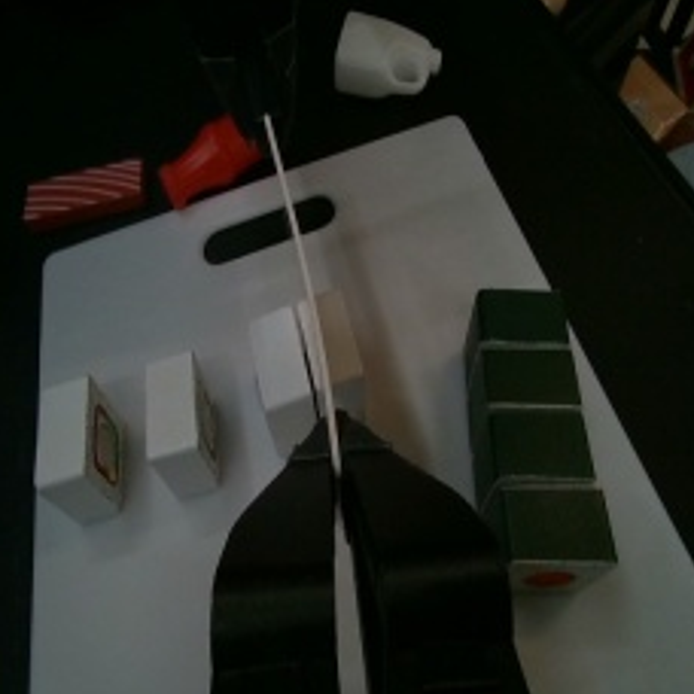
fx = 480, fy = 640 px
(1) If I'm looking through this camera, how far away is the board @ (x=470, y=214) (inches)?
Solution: Roughly 10.7 in.
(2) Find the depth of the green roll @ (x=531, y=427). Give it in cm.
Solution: Roughly 18.0 cm.
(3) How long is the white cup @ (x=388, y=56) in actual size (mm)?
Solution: Roughly 68 mm.
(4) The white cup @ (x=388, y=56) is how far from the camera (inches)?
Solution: Roughly 11.9 in.
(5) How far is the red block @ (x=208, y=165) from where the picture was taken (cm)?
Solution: Roughly 28.3 cm.
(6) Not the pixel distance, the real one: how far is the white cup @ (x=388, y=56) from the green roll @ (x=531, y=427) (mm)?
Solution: Roughly 209 mm.
